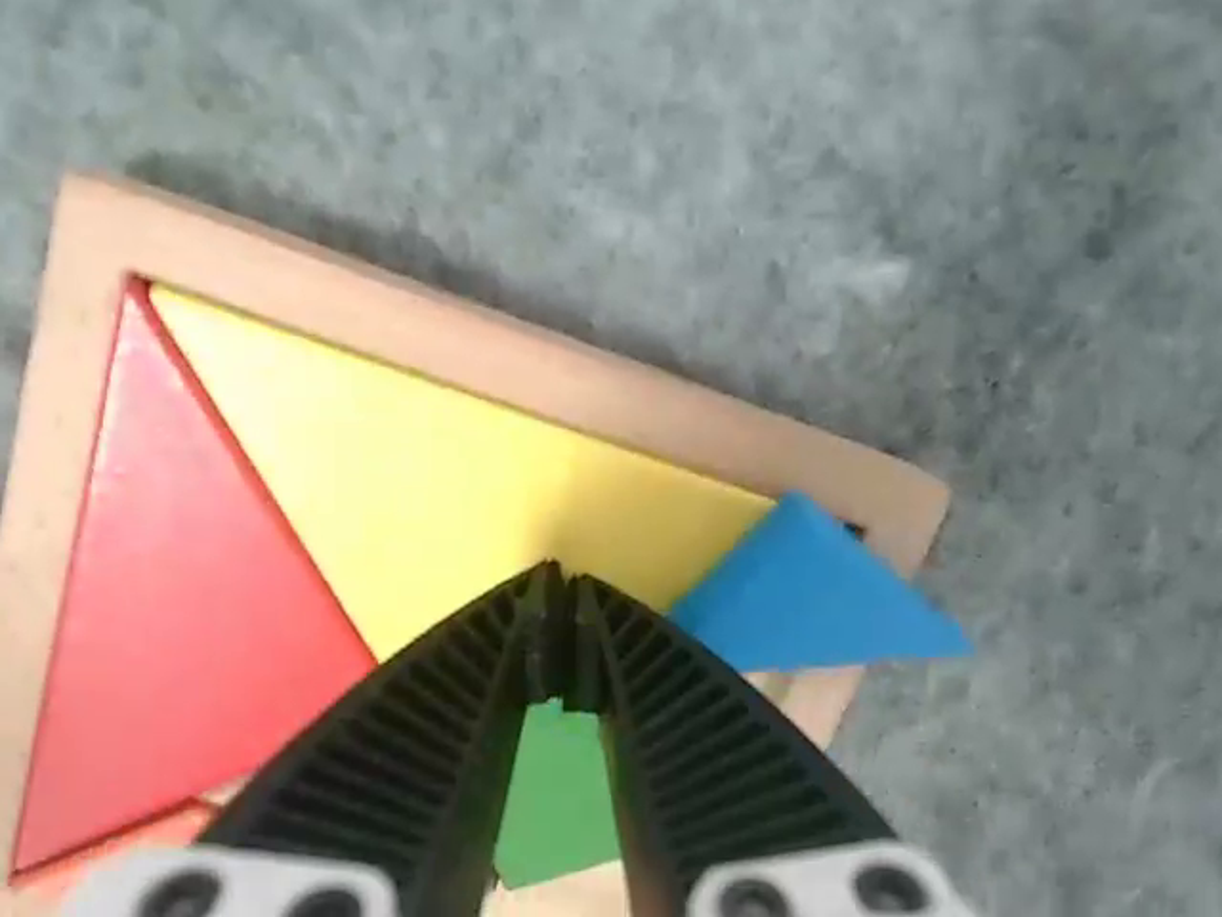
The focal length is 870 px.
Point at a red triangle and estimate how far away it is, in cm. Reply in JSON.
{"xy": [180, 614], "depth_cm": 12.4}
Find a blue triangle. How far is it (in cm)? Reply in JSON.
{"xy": [812, 593], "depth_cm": 11.6}
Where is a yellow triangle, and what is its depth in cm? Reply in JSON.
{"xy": [438, 476], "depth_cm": 11.9}
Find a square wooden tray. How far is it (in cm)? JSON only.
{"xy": [478, 339], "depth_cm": 11.4}
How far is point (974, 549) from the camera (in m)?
0.134
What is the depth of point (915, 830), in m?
0.150
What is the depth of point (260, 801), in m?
0.082
